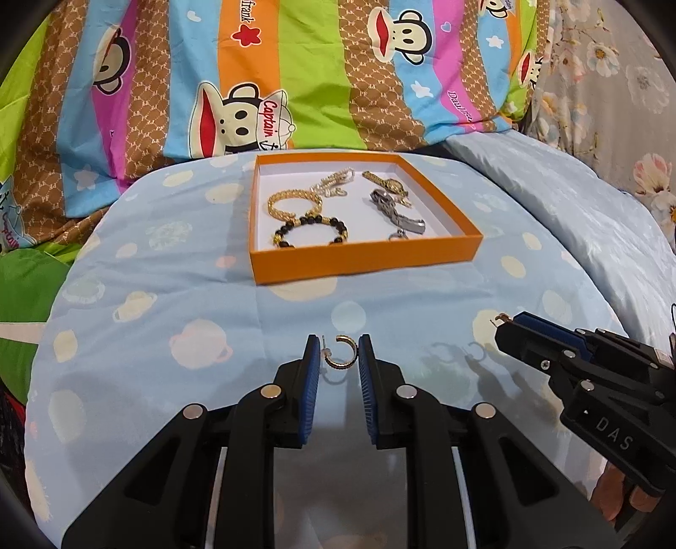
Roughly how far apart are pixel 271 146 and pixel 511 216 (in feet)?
1.43

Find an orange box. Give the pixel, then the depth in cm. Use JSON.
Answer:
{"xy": [363, 260], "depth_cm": 20.0}

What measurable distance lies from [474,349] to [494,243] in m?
0.16

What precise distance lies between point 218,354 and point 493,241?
0.30m

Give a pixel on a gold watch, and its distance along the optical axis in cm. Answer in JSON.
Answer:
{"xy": [388, 184], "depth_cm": 31.8}

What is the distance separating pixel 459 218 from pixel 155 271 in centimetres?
30.3

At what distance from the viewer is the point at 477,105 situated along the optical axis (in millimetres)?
569

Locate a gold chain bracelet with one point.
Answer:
(292,202)

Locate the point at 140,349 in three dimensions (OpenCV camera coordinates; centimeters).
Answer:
(-14.2, 5.5, 14.2)

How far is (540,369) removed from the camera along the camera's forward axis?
95mm

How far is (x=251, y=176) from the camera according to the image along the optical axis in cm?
32.5

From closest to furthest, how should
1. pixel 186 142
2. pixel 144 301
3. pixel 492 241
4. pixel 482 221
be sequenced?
pixel 144 301 < pixel 492 241 < pixel 482 221 < pixel 186 142

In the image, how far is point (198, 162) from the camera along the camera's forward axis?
14.20 inches

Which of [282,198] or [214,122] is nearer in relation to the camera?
[282,198]

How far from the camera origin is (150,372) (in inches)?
5.23

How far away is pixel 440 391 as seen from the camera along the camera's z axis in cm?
14.5

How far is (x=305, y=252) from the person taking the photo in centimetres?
18.0

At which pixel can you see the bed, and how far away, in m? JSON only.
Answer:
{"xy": [168, 304], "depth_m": 0.173}

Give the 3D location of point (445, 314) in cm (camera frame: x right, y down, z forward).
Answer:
(8.5, 3.1, 18.9)

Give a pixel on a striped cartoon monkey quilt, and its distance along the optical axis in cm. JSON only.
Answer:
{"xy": [262, 85], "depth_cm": 40.6}

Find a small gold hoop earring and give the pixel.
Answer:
(343, 354)

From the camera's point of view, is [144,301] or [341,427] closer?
[341,427]

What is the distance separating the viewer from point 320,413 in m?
0.13
